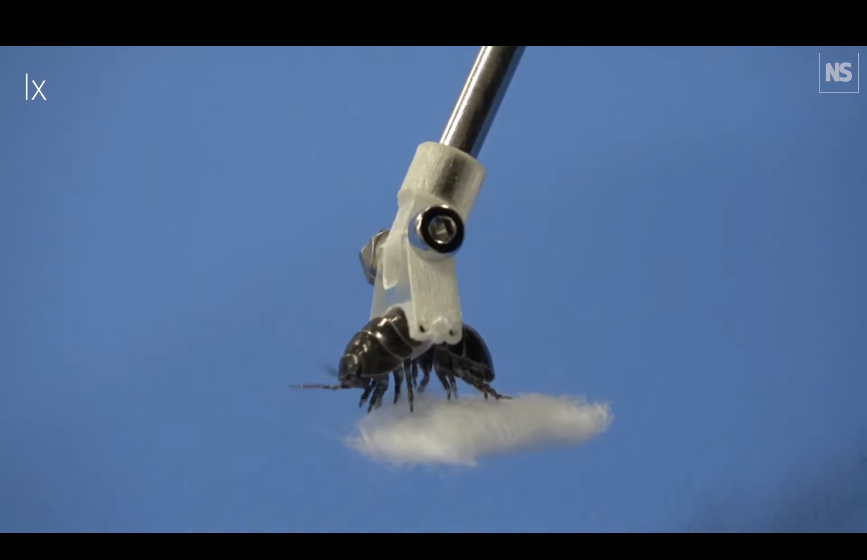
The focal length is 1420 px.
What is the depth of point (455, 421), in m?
0.107
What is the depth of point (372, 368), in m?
0.104
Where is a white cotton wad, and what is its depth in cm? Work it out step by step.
Pixel: (476, 428)
Opposite edges: (349, 441), (611, 418)
Apparent span = √((611 − 349)² + (441 − 418)²) = 263 px
Physical span ≈ 2.0 cm
Distance from the camera = focal length × physical span ÷ apparent span = 1420 × 2.0 ÷ 263 = 10.8 cm
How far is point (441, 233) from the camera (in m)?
0.104
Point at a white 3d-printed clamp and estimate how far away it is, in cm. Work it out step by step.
Pixel: (426, 243)
Opposite edges: (410, 335), (445, 146)
Apparent span = √((445 − 410)² + (335 − 146)²) = 192 px
Physical span ≈ 1.4 cm
Distance from the camera = focal length × physical span ÷ apparent span = 1420 × 1.4 ÷ 192 = 10.4 cm
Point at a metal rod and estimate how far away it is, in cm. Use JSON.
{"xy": [481, 97], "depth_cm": 10.7}
